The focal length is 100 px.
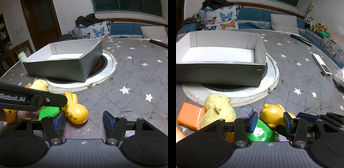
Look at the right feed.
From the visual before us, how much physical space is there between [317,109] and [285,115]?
168mm

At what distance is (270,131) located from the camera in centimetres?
15.8

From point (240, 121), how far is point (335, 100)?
33.3 cm

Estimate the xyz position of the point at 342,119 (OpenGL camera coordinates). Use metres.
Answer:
(0.156, -0.065, -0.136)

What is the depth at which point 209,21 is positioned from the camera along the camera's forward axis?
1.16m

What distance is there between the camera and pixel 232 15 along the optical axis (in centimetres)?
126.7

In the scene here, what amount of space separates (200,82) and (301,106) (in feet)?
0.86

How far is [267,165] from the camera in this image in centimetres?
4.0

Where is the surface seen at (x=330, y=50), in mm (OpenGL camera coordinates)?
(1293, 659, -1511)

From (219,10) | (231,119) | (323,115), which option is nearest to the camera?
(231,119)

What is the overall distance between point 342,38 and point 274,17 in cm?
143.2

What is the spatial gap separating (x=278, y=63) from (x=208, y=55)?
0.25 m

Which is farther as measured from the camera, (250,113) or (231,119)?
(250,113)

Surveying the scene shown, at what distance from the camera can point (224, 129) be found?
0.278 ft

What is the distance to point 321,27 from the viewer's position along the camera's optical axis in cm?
174.0

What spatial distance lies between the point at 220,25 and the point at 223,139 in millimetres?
1594

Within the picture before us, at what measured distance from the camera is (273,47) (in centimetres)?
43.4

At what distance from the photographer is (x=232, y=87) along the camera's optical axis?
244mm

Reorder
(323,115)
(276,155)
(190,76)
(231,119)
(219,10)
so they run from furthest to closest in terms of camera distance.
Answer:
(219,10) → (190,76) → (323,115) → (231,119) → (276,155)

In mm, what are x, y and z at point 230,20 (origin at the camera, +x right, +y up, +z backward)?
(-476, 972, -1283)

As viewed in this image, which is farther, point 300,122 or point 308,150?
point 300,122

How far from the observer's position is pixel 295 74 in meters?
0.32

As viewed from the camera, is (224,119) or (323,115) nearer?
(224,119)
